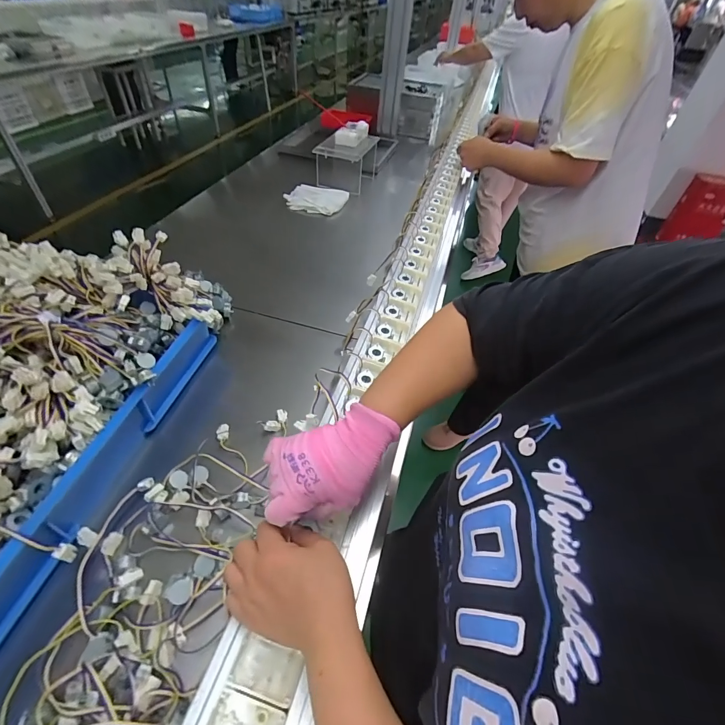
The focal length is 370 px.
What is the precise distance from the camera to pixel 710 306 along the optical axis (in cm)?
19.4

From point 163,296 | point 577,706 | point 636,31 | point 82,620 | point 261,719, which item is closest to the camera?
point 577,706

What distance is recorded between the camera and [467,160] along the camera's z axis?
1059 mm

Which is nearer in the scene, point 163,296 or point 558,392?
point 558,392

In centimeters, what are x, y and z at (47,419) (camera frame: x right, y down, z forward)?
(-37.2, 6.7, 43.8)

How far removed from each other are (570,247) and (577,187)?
189 mm

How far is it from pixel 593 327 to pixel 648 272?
0.140ft

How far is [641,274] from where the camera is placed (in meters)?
0.23

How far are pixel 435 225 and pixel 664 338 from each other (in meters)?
0.69

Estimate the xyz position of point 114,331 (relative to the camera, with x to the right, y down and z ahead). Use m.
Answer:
(-0.360, -0.045, 0.538)

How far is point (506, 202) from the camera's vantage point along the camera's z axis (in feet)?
7.16

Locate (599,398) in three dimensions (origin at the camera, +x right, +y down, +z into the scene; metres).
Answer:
(0.141, 0.021, 0.221)

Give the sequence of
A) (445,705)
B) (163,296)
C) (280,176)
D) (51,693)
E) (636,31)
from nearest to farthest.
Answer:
(445,705) → (51,693) → (163,296) → (636,31) → (280,176)

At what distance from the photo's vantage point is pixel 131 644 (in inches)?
15.67

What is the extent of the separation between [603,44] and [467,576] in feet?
3.22

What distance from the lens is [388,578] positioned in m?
0.39

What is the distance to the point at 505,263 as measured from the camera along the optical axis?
2.29 metres

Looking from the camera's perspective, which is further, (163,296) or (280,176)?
(280,176)

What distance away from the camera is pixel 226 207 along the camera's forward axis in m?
1.34

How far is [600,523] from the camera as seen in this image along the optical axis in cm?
18.8

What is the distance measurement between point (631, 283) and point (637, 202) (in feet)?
3.35

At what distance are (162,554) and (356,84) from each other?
1872 millimetres

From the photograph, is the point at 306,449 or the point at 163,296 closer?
the point at 306,449
